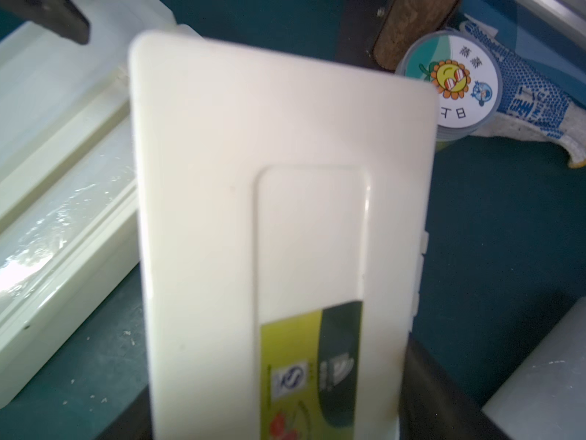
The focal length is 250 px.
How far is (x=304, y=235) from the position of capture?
0.202ft

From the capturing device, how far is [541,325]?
252 mm

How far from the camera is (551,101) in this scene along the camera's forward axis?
26.8 centimetres

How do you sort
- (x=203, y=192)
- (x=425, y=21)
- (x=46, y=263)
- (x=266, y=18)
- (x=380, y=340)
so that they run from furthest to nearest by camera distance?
(x=266, y=18) > (x=425, y=21) > (x=46, y=263) > (x=380, y=340) > (x=203, y=192)

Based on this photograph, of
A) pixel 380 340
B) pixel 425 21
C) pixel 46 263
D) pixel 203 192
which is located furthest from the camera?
pixel 425 21

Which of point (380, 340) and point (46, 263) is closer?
point (380, 340)

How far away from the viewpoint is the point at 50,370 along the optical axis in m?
0.24

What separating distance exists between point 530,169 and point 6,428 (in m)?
0.58

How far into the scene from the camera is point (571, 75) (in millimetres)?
281

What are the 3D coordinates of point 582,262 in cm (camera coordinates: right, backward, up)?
(30.8, -26.3, -4.3)

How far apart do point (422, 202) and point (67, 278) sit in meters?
0.23

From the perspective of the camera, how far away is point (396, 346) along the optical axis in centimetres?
7.8

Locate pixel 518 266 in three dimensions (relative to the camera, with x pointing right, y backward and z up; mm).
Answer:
(238, -261, -45)

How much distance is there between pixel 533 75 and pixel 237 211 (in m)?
0.40

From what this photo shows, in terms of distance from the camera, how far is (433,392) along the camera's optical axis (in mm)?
68

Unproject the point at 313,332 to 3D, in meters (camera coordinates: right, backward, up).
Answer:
(0.006, -0.067, -0.028)

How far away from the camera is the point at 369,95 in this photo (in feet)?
0.20

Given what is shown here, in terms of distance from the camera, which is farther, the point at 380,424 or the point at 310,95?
the point at 380,424

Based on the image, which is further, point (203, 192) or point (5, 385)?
point (5, 385)

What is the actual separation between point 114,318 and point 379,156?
28.7 centimetres

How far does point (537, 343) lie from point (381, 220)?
0.31 meters

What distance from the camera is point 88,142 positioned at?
0.639 ft

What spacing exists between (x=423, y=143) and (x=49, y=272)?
24.6 cm
